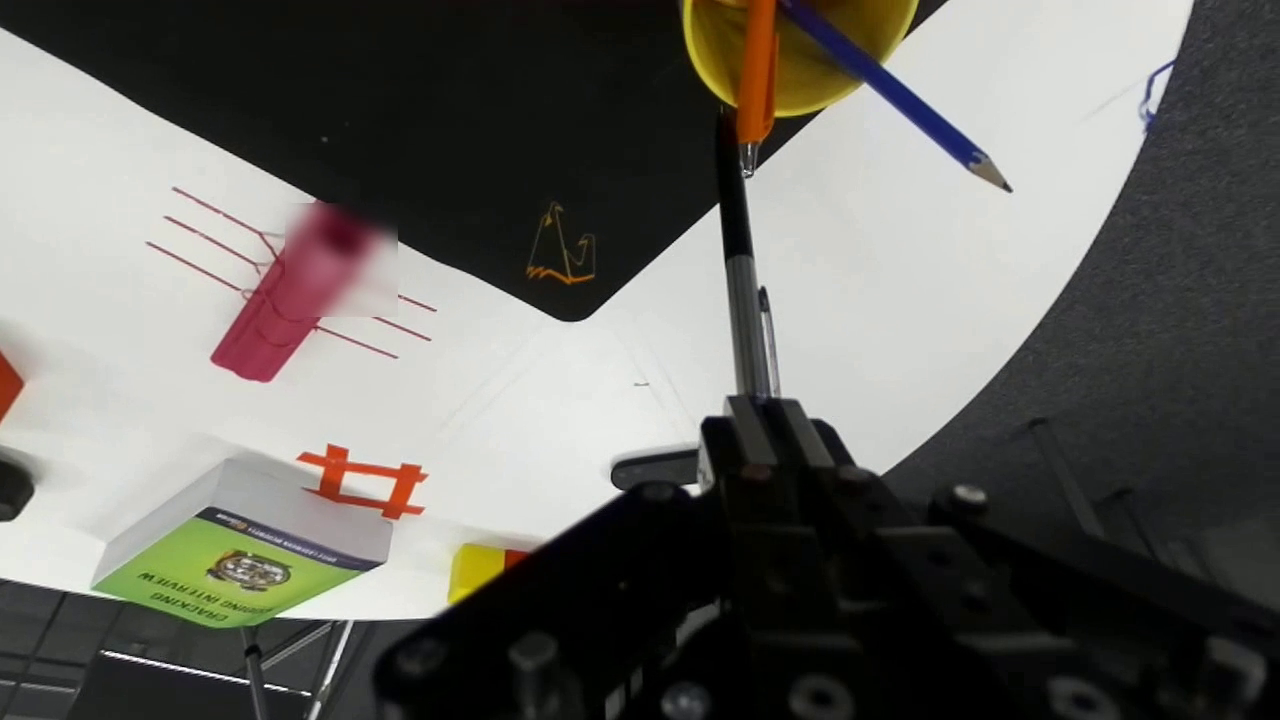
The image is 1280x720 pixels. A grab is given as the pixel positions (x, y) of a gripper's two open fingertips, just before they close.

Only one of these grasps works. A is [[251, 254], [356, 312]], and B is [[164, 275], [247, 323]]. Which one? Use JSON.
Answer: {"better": "A", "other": "finger_hits_object"}

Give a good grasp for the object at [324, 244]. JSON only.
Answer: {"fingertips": [[245, 288], [332, 327]]}

